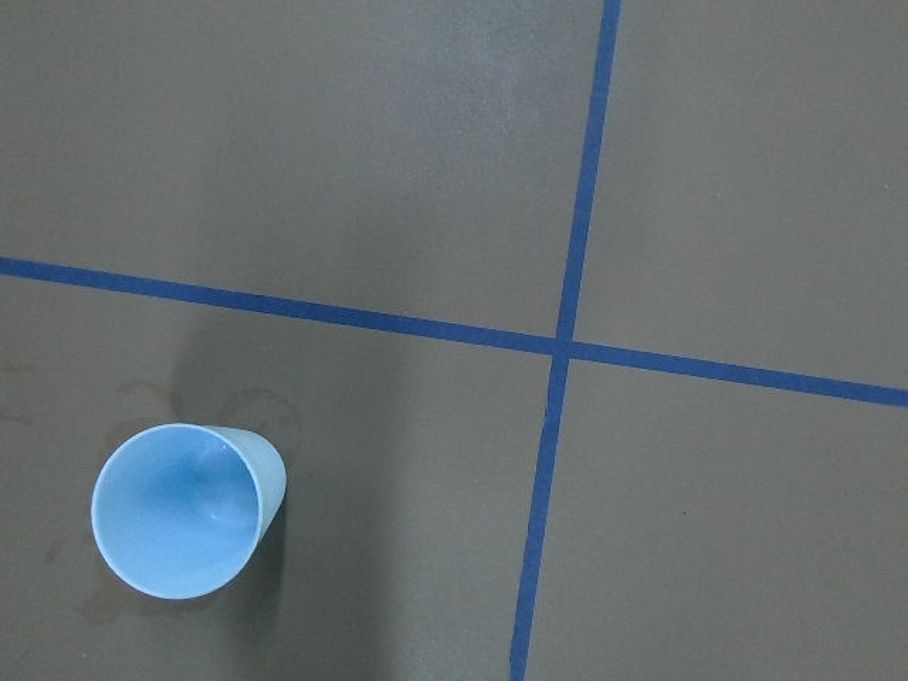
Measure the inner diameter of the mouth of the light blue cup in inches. 2.8
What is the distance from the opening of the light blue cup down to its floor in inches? 3.2
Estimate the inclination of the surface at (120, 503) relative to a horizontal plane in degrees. 80
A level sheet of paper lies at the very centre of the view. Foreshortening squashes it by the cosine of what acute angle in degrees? 2
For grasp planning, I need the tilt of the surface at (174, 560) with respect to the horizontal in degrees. 87
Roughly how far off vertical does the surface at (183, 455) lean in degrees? 12
